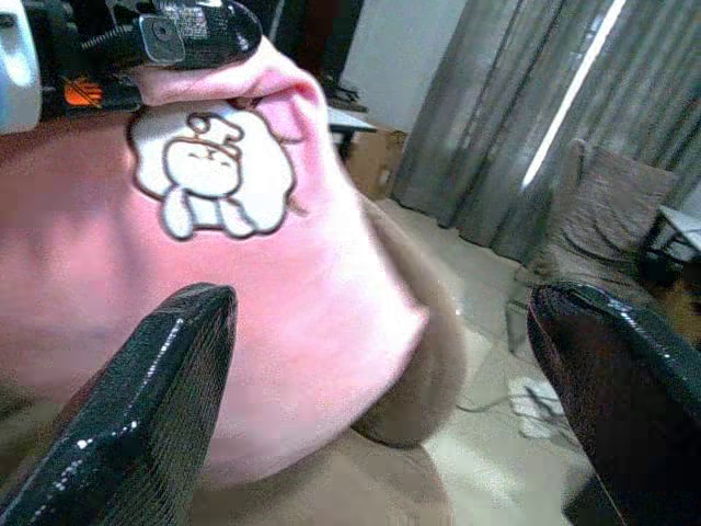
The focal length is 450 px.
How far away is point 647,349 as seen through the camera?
68 millimetres

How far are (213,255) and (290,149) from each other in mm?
83

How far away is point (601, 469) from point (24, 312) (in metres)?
0.257

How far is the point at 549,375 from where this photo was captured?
98 mm

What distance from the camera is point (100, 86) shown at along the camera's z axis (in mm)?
189

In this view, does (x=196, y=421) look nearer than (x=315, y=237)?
Yes

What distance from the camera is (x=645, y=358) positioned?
0.222ft

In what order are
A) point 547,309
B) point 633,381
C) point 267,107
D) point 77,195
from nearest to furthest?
point 633,381
point 547,309
point 77,195
point 267,107

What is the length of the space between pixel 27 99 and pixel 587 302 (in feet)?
0.654

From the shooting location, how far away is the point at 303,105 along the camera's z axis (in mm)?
277

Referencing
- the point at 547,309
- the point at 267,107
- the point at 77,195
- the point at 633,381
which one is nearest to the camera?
the point at 633,381

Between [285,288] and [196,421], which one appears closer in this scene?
[196,421]

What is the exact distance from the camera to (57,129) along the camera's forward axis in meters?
0.208

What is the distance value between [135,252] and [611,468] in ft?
0.759

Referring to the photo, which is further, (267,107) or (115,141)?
(267,107)

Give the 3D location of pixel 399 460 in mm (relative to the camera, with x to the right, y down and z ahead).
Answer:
(73, 290, 649)

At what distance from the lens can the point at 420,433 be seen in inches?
26.68

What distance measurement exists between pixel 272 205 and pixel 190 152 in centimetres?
5.8

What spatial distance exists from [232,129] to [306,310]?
0.134 metres

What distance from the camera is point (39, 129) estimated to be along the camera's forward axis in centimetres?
20.4

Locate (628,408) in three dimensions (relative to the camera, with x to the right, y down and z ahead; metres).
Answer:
(0.045, 0.024, 0.072)

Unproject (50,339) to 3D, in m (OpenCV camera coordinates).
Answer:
(-0.160, 0.041, 0.239)

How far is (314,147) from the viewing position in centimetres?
28.6
